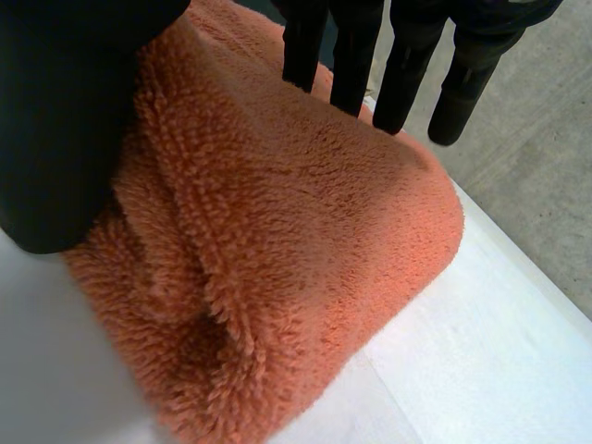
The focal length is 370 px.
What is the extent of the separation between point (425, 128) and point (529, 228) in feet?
0.807

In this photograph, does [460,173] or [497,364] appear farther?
[460,173]

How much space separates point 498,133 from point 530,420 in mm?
525

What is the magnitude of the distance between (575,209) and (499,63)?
0.262 meters

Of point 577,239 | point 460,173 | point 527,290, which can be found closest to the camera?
point 527,290

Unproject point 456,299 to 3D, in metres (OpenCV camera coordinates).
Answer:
(0.106, 0.052, 0.235)

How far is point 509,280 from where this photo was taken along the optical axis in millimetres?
356

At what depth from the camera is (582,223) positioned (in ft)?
1.724

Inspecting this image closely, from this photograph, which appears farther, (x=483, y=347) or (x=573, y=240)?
(x=573, y=240)

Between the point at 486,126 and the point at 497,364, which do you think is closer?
the point at 497,364

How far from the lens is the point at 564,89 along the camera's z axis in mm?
539

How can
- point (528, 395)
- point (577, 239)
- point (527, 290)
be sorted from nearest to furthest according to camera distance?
point (528, 395), point (527, 290), point (577, 239)

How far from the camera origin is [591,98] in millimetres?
520

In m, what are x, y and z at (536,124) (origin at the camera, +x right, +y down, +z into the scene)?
(0.379, -0.147, 0.561)

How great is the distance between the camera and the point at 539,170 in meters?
0.558

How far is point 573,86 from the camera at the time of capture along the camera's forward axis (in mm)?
533

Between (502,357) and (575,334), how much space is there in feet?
0.793

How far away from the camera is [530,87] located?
56.6cm

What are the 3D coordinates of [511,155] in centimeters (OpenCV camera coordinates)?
(35.3, -10.2, 58.3)

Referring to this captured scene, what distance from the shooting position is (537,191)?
560mm

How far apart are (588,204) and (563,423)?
441 millimetres

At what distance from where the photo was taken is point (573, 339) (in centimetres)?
35.3

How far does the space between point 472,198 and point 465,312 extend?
0.445 metres
